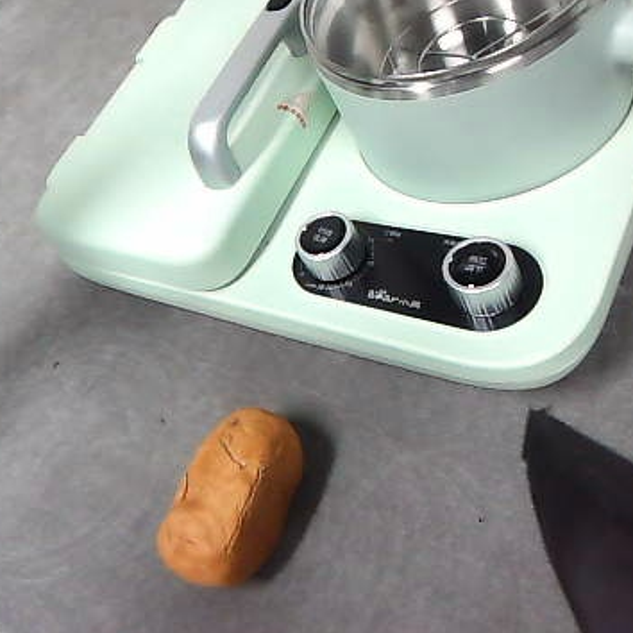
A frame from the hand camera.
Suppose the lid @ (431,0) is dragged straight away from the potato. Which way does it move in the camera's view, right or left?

Right.

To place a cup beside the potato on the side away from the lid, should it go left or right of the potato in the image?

Left.

